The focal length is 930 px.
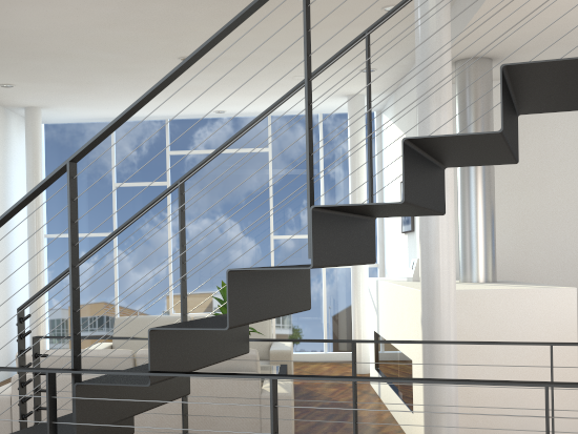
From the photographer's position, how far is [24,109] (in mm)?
8191

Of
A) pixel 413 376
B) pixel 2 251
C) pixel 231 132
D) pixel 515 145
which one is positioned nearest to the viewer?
pixel 515 145

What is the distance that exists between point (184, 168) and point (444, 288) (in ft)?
18.1

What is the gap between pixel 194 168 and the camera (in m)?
3.56

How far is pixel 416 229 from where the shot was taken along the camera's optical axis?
275 inches

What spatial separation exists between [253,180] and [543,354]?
192 inches

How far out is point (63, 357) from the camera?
15.4ft

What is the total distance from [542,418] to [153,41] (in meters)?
3.20

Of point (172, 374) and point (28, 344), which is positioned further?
point (28, 344)

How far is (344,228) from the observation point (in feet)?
9.56

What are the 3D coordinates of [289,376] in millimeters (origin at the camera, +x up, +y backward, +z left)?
(-425, -2476, -1)

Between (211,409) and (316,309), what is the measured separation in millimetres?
4571

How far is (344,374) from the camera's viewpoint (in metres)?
8.04

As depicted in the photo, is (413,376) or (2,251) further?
(2,251)

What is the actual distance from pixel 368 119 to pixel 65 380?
7.29 feet

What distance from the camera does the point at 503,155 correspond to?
2.97 m

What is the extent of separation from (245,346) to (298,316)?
569cm

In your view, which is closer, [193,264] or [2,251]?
[2,251]

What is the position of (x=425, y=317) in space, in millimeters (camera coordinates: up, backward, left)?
(-432, -4041, -576)

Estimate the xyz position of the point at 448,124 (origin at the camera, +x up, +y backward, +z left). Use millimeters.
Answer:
(388, -4056, -666)

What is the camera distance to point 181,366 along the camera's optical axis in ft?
9.43

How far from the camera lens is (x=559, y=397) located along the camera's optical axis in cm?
471

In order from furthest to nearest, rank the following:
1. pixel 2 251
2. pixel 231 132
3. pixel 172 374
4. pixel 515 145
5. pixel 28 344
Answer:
pixel 231 132
pixel 28 344
pixel 2 251
pixel 515 145
pixel 172 374
